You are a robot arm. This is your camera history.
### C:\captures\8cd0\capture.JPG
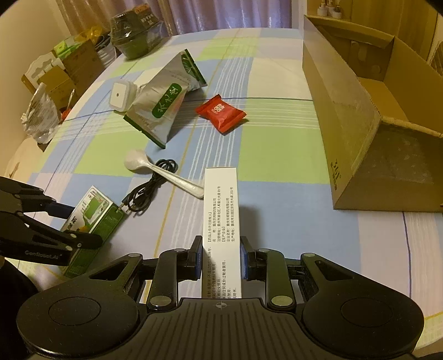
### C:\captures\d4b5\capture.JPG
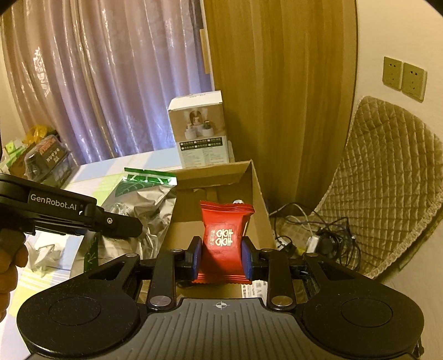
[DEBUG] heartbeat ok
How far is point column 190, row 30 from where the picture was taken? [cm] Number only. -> 103
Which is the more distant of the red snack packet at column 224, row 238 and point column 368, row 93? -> point column 368, row 93
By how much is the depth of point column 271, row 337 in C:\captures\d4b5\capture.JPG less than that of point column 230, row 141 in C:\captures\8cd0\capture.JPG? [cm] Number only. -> 24
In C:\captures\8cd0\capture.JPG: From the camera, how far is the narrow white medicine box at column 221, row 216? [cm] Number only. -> 14
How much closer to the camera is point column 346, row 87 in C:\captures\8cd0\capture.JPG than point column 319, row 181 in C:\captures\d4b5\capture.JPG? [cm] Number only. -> 69
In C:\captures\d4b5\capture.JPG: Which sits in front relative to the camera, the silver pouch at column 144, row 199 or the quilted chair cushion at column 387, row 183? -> silver pouch
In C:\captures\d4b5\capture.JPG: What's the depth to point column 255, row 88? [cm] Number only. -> 58
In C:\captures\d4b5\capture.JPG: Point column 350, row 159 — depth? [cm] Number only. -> 60
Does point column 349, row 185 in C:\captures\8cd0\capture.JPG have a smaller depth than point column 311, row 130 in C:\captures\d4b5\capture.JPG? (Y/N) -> Y
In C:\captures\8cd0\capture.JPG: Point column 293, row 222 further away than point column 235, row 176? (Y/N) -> Y
